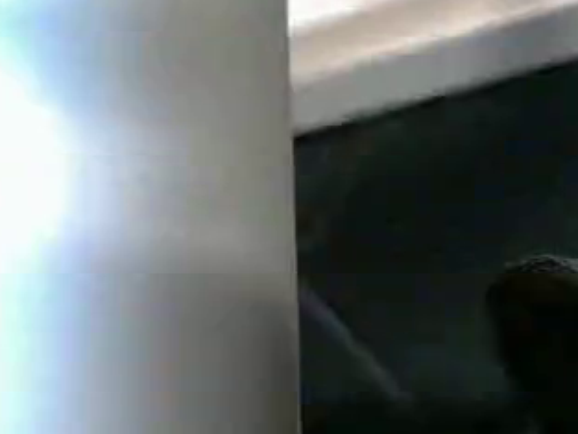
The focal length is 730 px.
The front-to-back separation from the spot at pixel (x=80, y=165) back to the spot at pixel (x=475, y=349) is twenty-five centimetres.
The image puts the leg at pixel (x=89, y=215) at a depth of six centimetres.
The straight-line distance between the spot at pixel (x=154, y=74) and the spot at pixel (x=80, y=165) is one centimetre.
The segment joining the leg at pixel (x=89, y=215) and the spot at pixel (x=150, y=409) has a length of two centimetres.
